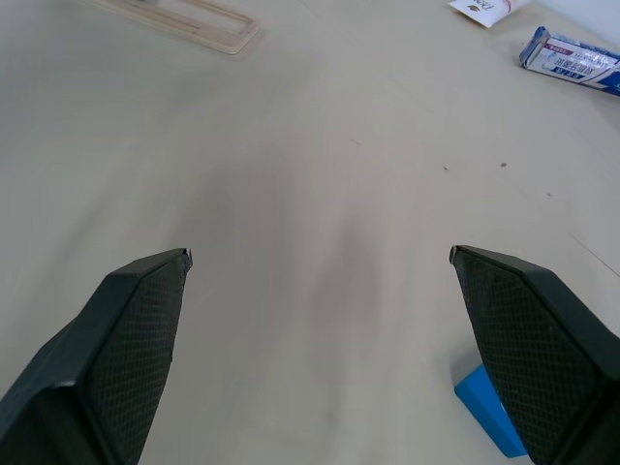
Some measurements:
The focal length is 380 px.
Input: In this image, is the spot at x=549, y=420 over 4.7 inches away from the camera? True or false?
Output: False.
Input: In this image, is the spot at x=507, y=306 over 1.3 inches away from the camera? True or false?
Output: True.
Input: In this image, is the spot at x=595, y=244 over 20 inches away from the camera? True or false?
Output: False.
Input: In this image, is the spot at x=159, y=354 over 4 inches away from the camera? True or false?
Output: False.
Input: In this image, is the spot at x=566, y=91 over 8 inches away from the camera? True or false?
Output: True.
